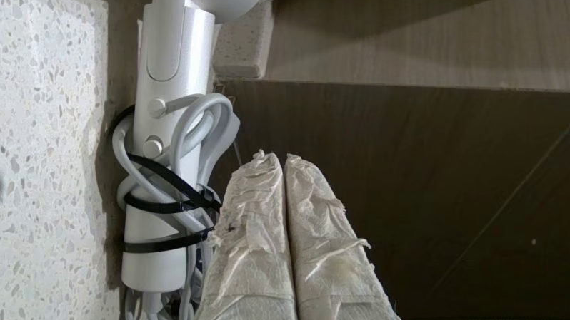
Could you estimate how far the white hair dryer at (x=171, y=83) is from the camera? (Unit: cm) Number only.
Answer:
22.3
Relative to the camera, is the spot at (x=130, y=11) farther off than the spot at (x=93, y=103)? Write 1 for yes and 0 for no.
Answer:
1
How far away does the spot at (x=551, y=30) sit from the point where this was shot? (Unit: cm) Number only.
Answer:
41.0
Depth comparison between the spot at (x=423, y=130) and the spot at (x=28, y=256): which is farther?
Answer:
spot at (x=423, y=130)
